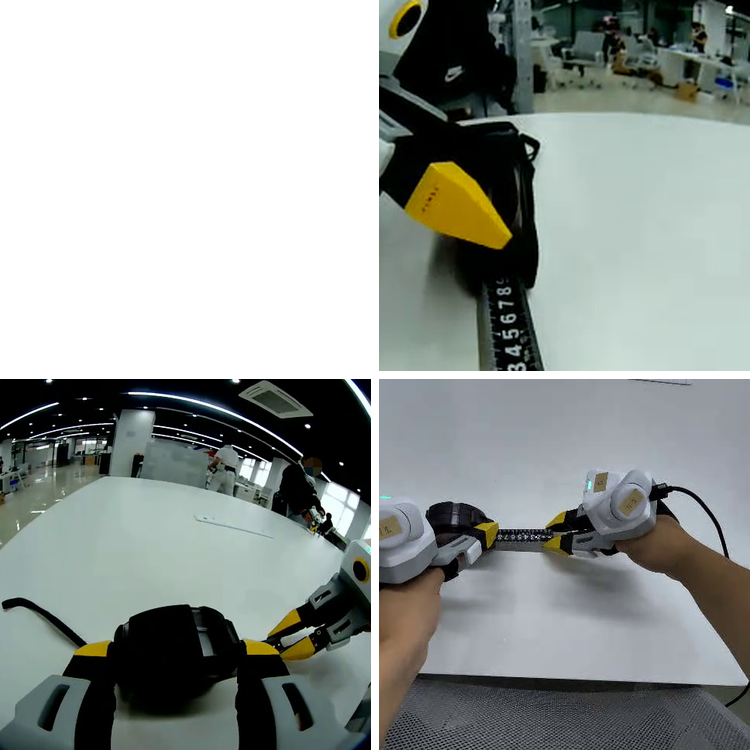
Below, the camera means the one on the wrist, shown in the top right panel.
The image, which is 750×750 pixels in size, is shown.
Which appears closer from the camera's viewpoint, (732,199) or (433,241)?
(433,241)

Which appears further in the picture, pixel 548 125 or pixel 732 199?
pixel 548 125

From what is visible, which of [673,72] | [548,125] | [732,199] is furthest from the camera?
[673,72]

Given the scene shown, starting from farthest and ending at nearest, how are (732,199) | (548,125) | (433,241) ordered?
(548,125) → (732,199) → (433,241)

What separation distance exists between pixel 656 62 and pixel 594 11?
164.1 centimetres

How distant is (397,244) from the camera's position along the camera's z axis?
0.23 meters

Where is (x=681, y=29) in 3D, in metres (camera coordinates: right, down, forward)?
(2.226, -3.018, 5.228)

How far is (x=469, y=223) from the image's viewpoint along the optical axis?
0.14 metres

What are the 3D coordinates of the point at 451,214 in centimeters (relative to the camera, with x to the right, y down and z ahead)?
(-5.2, 1.2, 14.1)

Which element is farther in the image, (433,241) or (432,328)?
(433,241)

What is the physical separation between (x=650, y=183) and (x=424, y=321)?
0.817 ft

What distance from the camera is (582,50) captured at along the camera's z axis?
15.740ft

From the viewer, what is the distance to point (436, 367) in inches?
5.34

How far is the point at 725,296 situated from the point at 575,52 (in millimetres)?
5136

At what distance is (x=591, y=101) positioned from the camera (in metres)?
3.60

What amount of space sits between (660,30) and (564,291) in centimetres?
630.6

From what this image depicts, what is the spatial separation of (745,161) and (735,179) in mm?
84

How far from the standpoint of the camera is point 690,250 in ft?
0.75

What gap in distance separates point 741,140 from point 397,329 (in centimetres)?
55.7

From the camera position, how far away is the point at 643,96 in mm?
3966

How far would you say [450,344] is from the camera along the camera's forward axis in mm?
150

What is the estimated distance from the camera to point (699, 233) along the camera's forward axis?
248 mm

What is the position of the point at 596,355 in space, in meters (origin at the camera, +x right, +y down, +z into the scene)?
(0.019, 0.088, 0.150)
